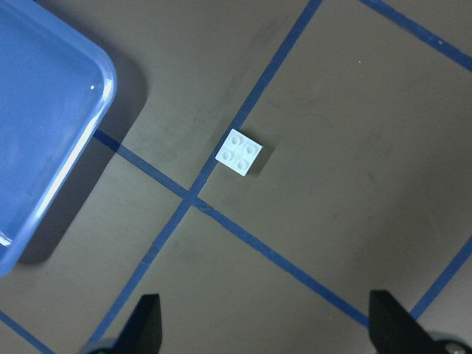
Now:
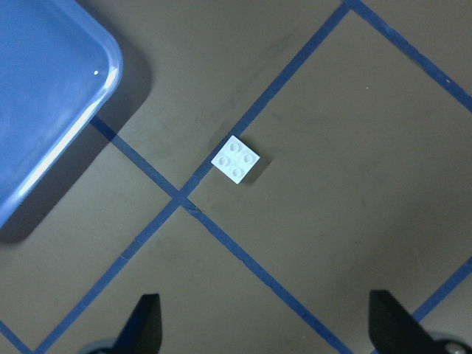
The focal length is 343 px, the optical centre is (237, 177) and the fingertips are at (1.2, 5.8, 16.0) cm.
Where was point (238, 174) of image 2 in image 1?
[243, 166]
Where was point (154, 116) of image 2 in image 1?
[154, 121]
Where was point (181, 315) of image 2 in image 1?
[207, 311]
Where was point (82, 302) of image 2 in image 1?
[111, 311]
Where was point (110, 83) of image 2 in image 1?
[107, 95]
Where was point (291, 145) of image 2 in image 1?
[292, 130]
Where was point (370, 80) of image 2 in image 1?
[362, 53]
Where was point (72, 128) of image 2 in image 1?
[78, 144]
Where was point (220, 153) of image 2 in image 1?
[223, 148]
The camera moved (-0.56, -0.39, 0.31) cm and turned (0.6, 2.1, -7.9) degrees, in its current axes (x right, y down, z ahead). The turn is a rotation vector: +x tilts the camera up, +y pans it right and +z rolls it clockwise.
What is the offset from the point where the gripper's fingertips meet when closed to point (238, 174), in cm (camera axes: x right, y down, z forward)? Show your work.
Same point in image 1: (243, 166)
Lens distortion: small
Without the rotation = (243, 166) rotated by (-0.6, -2.1, 7.9) degrees = (232, 170)
Parallax in x = 232 − 238 = -6 px, too small to triangulate
Depth ≈ 30.4 cm
Right of the camera = (x − centre x) × depth / focal length = (238 − 237) × 30.4 / 343 = 0.1 cm
Down from the camera = (y − centre y) × depth / focal length = (174 − 177) × 30.4 / 343 = -0.3 cm
Offset = (right, down, depth) − fingertips = (0.1, -0.3, 30.4) − (1.2, 5.8, 16.0) = (-1.1, -6.1, 14.4) cm
If I closed now, would that point be between the fingertips? no
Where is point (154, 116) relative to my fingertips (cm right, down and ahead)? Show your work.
Same point in image 1: (154, 121)
Lens distortion: small
Without the rotation = (154, 121) rotated by (-0.6, -2.1, 7.9) degrees = (149, 112)
Parallax in x = 149 − 154 = -5 px, too small to triangulate
Depth ≈ 33.1 cm
Right of the camera = (x − centre x) × depth / focal length = (154 − 237) × 33.1 / 343 = -8.0 cm
Down from the camera = (y − centre y) × depth / focal length = (116 − 177) × 33.1 / 343 = -5.9 cm
Offset = (right, down, depth) − fingertips = (-8.0, -5.9, 33.1) − (1.2, 5.8, 16.0) = (-9.2, -11.7, 17.1) cm
If I closed now, would that point be between the fingertips? no
